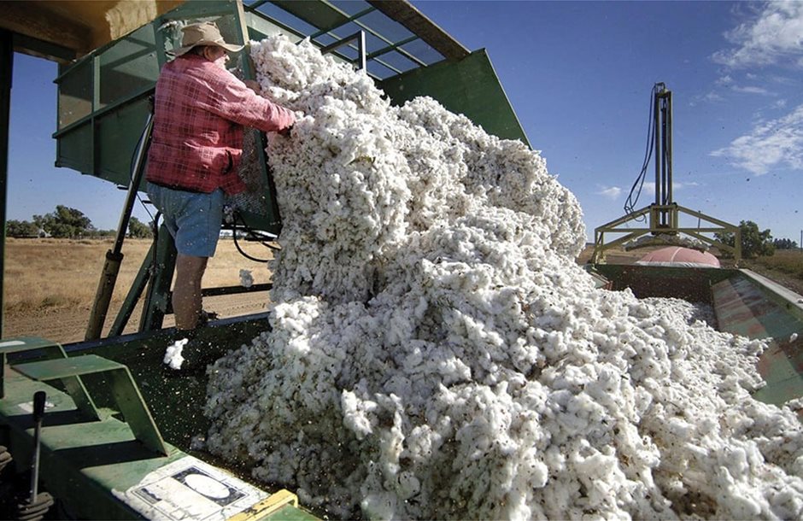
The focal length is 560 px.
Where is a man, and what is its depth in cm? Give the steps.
Location: (200, 153)
Edges: (182, 332), (215, 25)
Size in pixels = √((215 − 182)² + (332 − 25)²) = 309 px
True size ≈ 164.4 cm
Distance = focal length × true size / size in pixels = 560 × 164.4 / 309 = 297.9 cm
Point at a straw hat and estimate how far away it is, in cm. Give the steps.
Location: (203, 38)
Edges: (182, 38), (243, 45)
Size in pixels = √((243 − 182)² + (45 − 38)²) = 61 px
True size ≈ 32.4 cm
Distance = focal length × true size / size in pixels = 560 × 32.4 / 61 = 297.4 cm
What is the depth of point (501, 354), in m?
2.227
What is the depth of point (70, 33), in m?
1.855
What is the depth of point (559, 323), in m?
2.310
